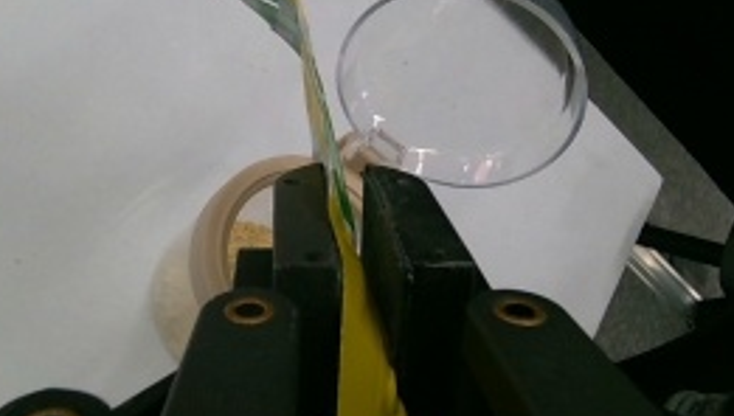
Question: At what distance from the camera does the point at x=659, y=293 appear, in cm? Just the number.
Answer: 158.3

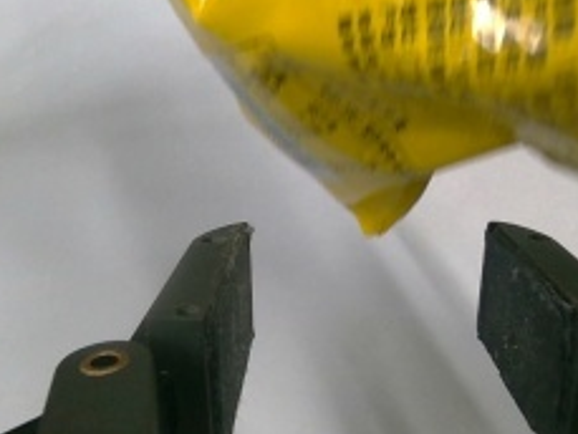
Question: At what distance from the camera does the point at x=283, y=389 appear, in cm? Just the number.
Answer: 15.1

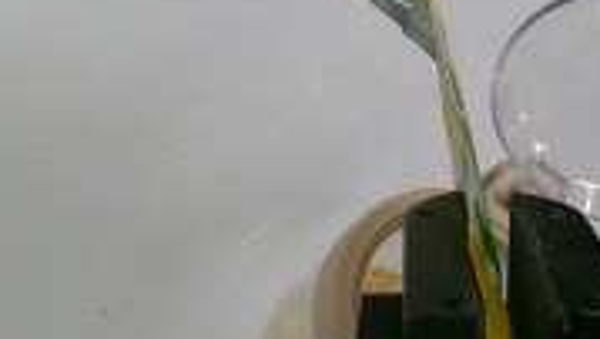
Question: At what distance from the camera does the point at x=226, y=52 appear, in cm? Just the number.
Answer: 33.6

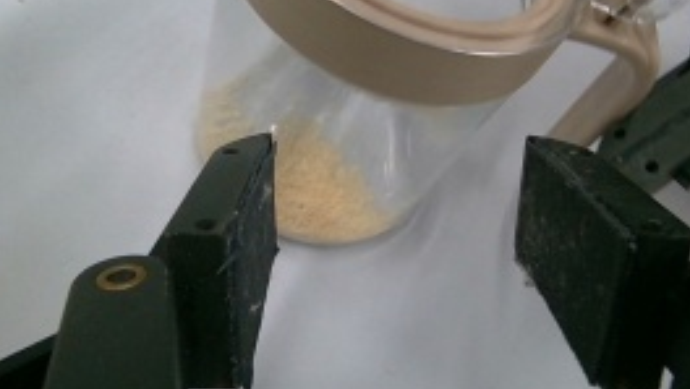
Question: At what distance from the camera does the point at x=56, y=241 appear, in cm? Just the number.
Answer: 15.5

